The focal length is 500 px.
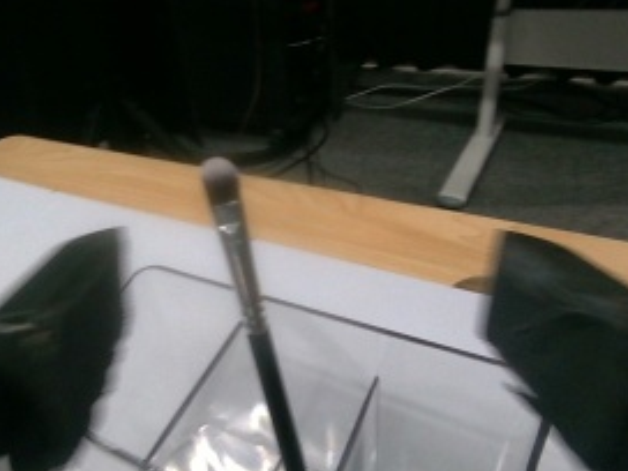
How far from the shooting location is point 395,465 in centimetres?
21.5

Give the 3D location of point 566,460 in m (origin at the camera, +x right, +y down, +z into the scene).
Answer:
(0.101, 0.091, 0.215)

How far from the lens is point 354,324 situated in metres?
0.277

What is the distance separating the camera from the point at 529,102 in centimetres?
182.2

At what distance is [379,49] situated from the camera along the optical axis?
210.9 cm

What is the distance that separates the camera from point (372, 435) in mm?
226

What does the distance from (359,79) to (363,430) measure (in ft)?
6.598

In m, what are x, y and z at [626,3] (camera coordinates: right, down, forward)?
(0.891, -0.669, 1.553)

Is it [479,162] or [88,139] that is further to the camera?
[479,162]

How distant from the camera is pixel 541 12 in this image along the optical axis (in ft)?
4.554

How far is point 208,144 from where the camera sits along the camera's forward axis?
1.593 meters

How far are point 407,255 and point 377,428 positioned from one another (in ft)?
0.480

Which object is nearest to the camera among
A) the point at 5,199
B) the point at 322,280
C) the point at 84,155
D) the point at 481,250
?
the point at 322,280

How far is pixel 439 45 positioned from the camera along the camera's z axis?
2.011 metres

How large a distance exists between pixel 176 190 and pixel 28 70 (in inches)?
40.55

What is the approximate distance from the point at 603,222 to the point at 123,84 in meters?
1.351

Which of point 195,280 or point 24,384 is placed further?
point 195,280

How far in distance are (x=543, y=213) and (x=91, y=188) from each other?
1.211 meters

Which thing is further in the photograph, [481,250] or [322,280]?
[481,250]

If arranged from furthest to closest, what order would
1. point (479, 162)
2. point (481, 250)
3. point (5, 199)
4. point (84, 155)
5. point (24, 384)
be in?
point (479, 162), point (84, 155), point (5, 199), point (481, 250), point (24, 384)

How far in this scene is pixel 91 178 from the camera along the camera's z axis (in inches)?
18.15

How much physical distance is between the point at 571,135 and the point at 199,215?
1558mm

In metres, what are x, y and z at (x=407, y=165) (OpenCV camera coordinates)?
(0.279, -0.216, 1.579)
